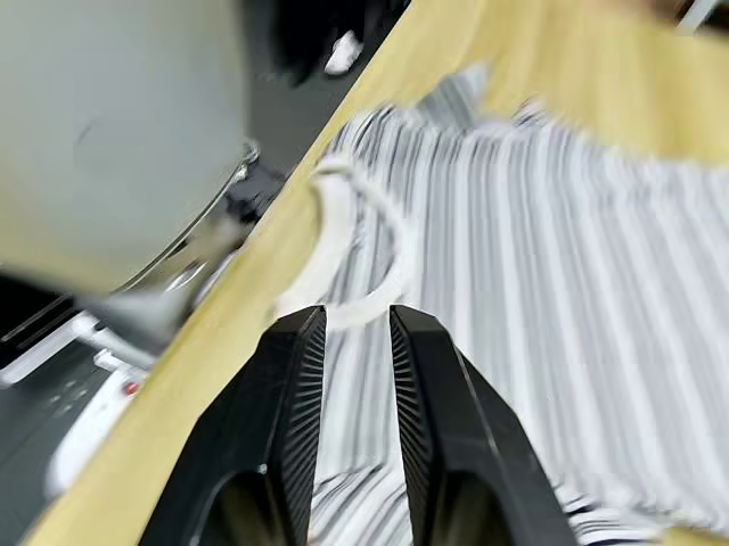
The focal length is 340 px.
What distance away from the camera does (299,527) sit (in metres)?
0.063

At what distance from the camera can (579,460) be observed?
183 mm

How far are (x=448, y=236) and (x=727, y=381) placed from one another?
19.5 cm

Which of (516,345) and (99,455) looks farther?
(516,345)

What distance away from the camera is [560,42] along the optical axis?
0.420 metres

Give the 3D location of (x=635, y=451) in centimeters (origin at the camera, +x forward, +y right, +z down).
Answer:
(18.7, 14.7, 8.6)

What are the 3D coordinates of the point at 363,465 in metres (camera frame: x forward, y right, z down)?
(0.177, 0.000, 0.088)

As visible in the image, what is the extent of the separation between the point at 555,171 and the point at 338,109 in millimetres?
206

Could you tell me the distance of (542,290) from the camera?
23.8 cm

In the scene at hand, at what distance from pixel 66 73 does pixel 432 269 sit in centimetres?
20.4

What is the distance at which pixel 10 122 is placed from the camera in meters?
0.106

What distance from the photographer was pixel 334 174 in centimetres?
28.7

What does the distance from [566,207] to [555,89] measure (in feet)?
0.571

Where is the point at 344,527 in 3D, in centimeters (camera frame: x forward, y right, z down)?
(16.3, -0.9, 11.0)

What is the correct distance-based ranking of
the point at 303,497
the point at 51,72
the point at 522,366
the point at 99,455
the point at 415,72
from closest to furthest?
the point at 303,497 → the point at 51,72 → the point at 99,455 → the point at 522,366 → the point at 415,72

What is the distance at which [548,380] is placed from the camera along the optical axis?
0.205 metres

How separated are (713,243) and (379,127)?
28.8 centimetres

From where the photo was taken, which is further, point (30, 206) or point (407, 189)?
point (407, 189)

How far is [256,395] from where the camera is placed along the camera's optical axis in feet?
0.203

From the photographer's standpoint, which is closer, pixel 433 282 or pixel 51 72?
pixel 51 72

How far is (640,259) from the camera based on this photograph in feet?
0.842

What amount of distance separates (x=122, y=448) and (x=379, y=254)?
18.5 centimetres

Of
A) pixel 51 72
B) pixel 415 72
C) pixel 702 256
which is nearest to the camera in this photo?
pixel 51 72
